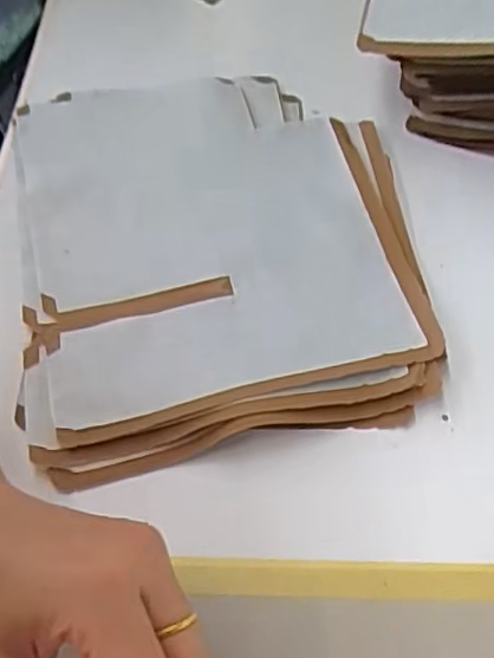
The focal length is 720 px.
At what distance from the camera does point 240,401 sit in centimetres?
33.3

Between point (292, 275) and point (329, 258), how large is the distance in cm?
2.3

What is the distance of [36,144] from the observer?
45.3cm

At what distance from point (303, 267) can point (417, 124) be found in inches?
5.07

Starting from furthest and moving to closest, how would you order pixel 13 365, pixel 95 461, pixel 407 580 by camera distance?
pixel 13 365, pixel 95 461, pixel 407 580

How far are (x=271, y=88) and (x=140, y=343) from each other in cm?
20.7

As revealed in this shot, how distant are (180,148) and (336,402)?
199 mm

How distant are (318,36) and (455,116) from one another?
0.221 m

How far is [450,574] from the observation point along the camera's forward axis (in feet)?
0.961

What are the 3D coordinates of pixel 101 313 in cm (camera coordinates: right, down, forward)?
(-7.5, -0.7, 37.9)

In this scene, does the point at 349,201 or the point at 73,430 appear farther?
the point at 349,201

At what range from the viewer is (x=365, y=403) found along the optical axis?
1.111ft

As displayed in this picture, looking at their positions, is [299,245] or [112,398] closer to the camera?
[112,398]

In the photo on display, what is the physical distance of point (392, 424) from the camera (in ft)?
1.105

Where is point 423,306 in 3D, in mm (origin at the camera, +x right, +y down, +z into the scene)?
(91, -11, 368)

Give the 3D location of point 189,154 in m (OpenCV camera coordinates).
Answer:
(-0.033, -0.103, 0.444)

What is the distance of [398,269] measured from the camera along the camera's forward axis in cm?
38.6

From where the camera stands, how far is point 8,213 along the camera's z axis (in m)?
0.424

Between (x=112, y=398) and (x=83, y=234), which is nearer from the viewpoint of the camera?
(x=112, y=398)

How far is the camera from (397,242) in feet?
1.302

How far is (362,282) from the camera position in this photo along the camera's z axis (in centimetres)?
38.2

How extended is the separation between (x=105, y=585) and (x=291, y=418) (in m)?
0.149

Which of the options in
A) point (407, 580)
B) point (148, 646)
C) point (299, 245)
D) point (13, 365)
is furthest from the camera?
point (299, 245)
